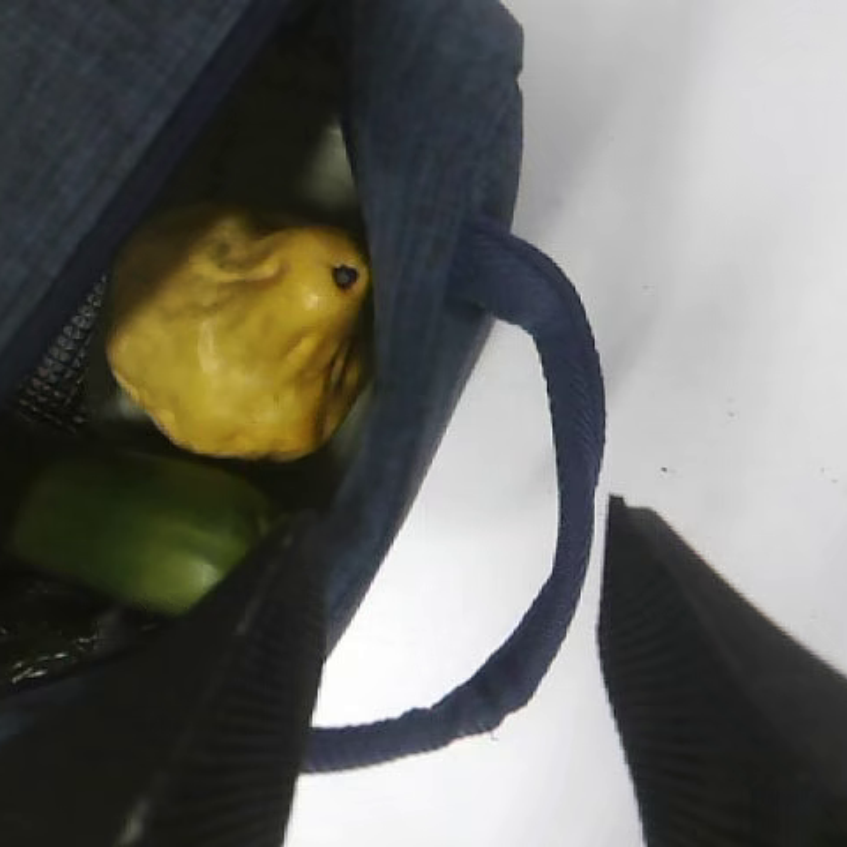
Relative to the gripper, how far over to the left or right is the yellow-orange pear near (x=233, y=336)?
5.4cm left.
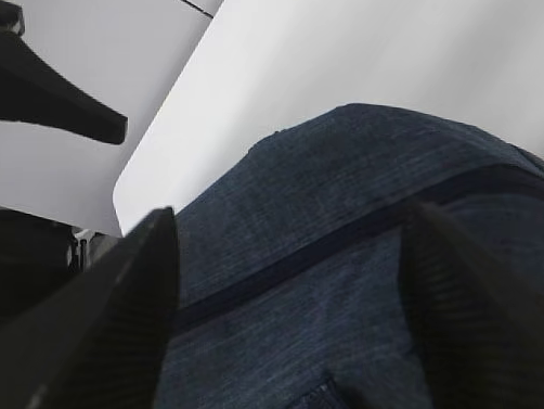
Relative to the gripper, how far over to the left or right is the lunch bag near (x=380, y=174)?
3.4cm right.
